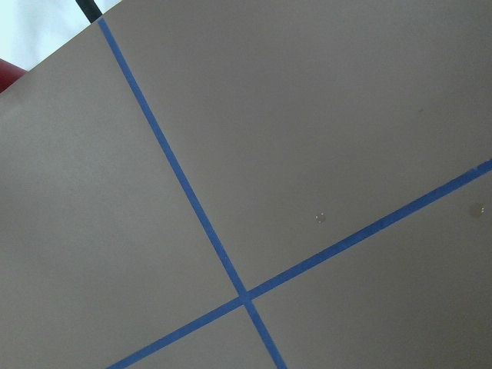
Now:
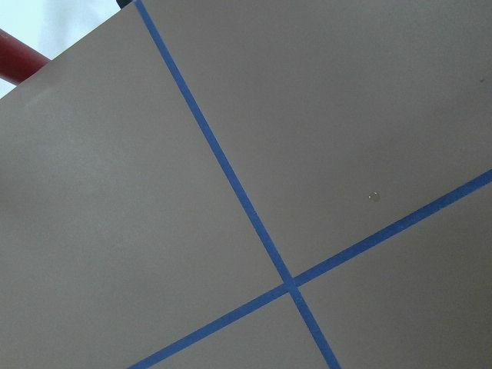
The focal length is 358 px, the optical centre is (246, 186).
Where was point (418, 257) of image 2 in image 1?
[358, 274]
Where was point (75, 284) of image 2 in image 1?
[51, 294]
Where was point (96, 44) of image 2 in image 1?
[62, 63]
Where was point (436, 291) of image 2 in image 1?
[373, 305]
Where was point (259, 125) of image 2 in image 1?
[217, 147]
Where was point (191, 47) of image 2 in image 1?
[153, 68]
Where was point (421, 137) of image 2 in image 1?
[364, 162]
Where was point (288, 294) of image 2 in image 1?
[243, 306]
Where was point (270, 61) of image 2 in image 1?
[228, 85]
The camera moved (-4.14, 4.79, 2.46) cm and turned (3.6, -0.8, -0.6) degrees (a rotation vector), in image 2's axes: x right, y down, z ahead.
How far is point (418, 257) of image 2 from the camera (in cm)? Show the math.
In image 1: (358, 274)
Lens distortion: small
With the camera's turn undone = (358, 274) rotated by (-3.6, 0.8, 0.6) degrees = (365, 300)
Shift in x = 365 − 418 = -53 px
Pixels from centre = 365 − 246 = 119 px
Depth = (focal length × move right − pixels from centre × move ahead) ÷ shift = (358 × (-4.14) − 119 × 2.46) ÷ (-53) = (-1482.12 − 292.74) ÷ (-53) = -1774.86 ÷ (-53) = 33.5 cm
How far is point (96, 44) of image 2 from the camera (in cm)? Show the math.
In image 1: (62, 63)
Lens distortion: small
With the camera's turn undone = (62, 63) rotated by (-3.6, 0.8, 0.6) degrees = (73, 87)
Shift in y = 87 − 44 = 43 px
Pixels from centre = 87 − 186 = -99 px
Depth = (focal length × move down − pixels from centre × move ahead) ÷ shift = (358 × 4.79 − (-99) × 2.46) ÷ 43 = (1714.82 − (-243.54)) ÷ 43 = 1958.36 ÷ 43 = 45.5 cm
